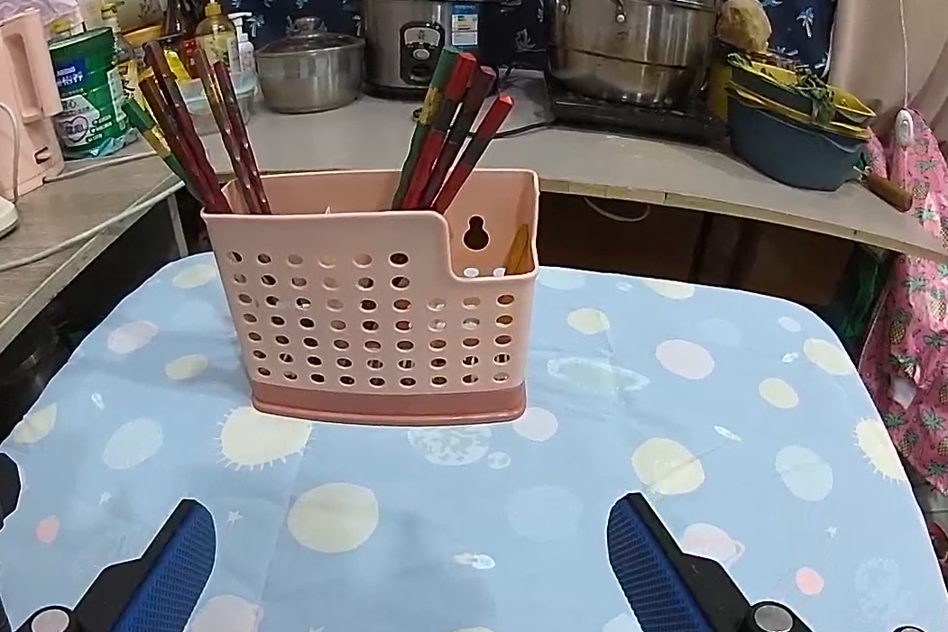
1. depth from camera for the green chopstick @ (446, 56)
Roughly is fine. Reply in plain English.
From the lens, the green chopstick @ (446, 56) is about 22 cm away.
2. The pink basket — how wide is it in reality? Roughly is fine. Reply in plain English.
From the image, the width of the pink basket is estimated at 18 cm.
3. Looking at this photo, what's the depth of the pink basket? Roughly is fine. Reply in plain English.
From the lens, the pink basket is about 31 cm away.
